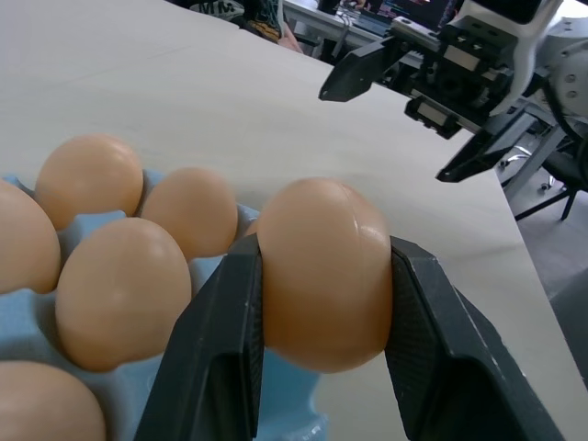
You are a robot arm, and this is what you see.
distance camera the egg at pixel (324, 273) 78 millimeters
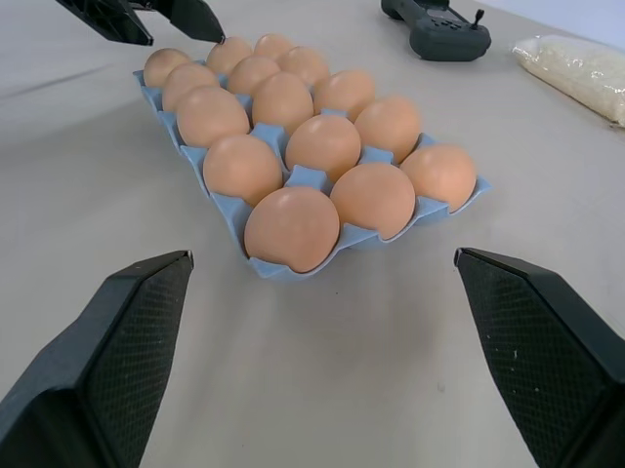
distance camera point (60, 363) 53 millimeters
